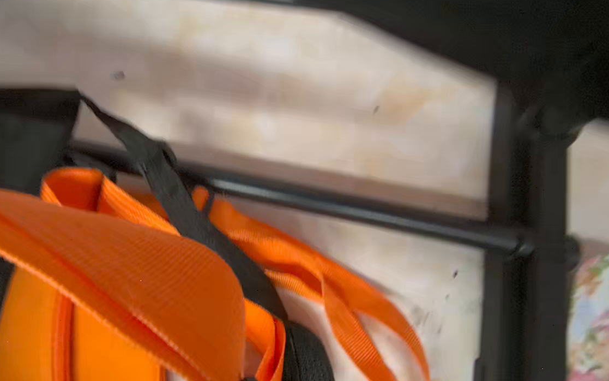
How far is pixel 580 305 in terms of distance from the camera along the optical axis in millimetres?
292

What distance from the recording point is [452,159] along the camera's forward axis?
1.042ft

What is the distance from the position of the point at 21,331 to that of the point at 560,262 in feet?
1.166

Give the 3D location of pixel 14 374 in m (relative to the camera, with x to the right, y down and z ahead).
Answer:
(-0.196, 0.116, 0.214)

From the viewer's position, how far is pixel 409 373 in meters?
0.273

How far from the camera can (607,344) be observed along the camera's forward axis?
28.9 cm

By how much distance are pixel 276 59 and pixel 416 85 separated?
0.394 ft

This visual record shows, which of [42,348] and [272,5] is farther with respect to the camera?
[272,5]

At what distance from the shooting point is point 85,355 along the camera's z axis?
0.752ft

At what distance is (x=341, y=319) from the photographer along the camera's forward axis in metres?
0.249

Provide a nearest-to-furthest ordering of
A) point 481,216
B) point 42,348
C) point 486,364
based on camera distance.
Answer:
1. point 42,348
2. point 486,364
3. point 481,216

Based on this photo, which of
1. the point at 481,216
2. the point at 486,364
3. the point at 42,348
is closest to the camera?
the point at 42,348

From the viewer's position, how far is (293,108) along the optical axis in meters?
0.317

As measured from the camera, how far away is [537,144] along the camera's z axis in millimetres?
284

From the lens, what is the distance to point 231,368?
87mm

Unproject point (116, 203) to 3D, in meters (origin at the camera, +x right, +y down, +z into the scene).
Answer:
(-0.131, 0.008, 0.233)

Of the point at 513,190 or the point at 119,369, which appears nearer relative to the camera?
the point at 119,369

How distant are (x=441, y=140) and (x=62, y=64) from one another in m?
0.343

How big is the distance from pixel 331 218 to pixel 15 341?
23.4 cm

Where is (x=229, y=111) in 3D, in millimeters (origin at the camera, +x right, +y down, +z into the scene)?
(-68, -65, 312)

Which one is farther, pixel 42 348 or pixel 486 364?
pixel 486 364

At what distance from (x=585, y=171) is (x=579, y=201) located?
2.3 cm

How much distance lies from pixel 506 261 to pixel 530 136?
8.2 centimetres
